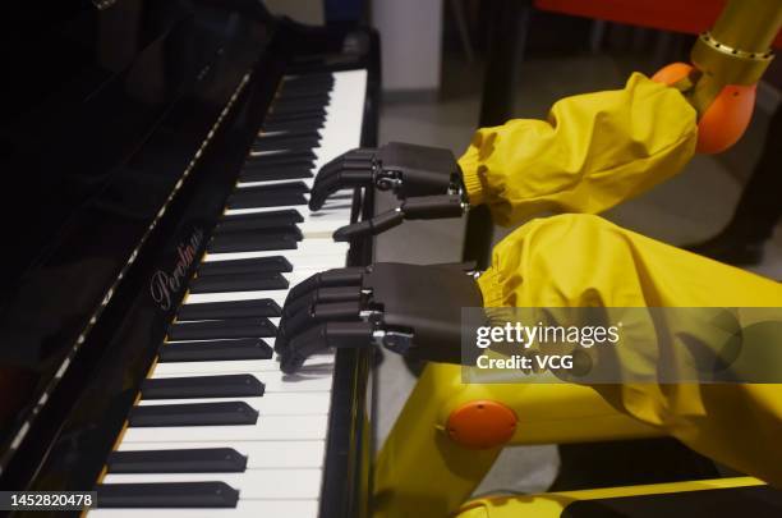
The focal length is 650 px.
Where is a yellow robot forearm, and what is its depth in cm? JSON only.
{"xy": [582, 152], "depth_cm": 58.5}
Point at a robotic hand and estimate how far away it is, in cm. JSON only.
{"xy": [377, 311], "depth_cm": 43.9}
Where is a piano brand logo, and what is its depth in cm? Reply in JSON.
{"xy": [178, 273], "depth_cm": 56.9}
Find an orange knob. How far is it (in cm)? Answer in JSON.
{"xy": [482, 425], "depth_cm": 54.3}
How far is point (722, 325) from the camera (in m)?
0.402
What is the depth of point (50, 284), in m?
0.461
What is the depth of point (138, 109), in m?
0.604
